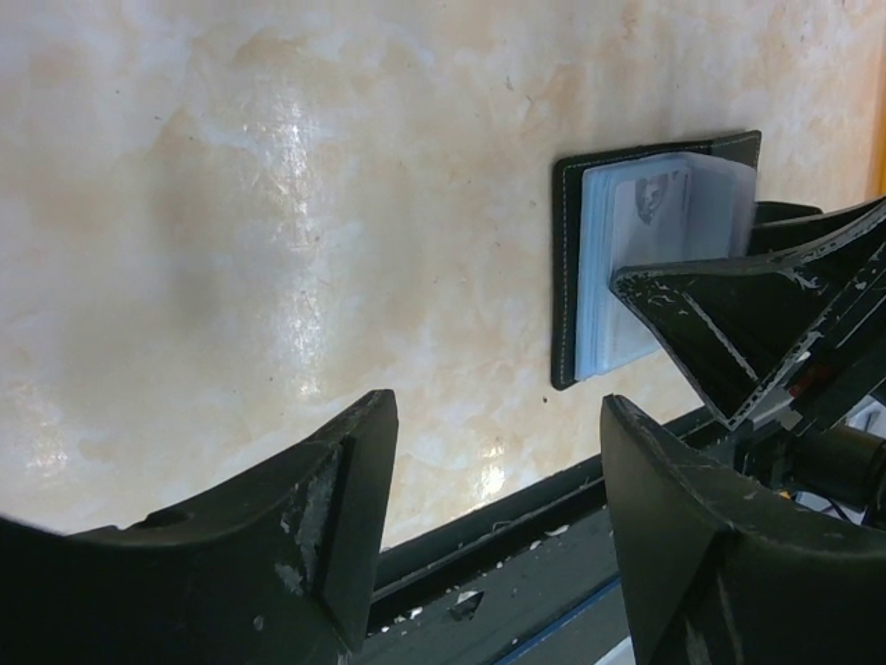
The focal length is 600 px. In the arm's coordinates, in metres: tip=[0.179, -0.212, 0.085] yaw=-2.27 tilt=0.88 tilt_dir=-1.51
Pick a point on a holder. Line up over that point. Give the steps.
Holder: pixel (566, 277)
Going straight down, the gripper lands at: (350, 339)
Offset right in the image ≈ 0.096 m
Offset up in the image ≈ 0.009 m
Image right, in the arm's axes = (cos(yaw), sin(yaw)) = (cos(-2.27), sin(-2.27)) = (-0.644, -0.765)
Image up, in the arm's axes = (-sin(yaw), cos(yaw)) = (0.765, -0.644)
Move = offset right × image right + offset up × image up = 0.096 × (-0.644, -0.765) + 0.009 × (0.765, -0.644) = (-0.055, -0.079) m
Target = tip + move = (0.179, -0.212) + (-0.055, -0.079) = (0.124, -0.291) m
Distance to move = √((-0.055)² + (-0.079)²) = 0.096 m
Lined up before moving (within 0.02 m)? 0.096 ≥ 0.02, so no
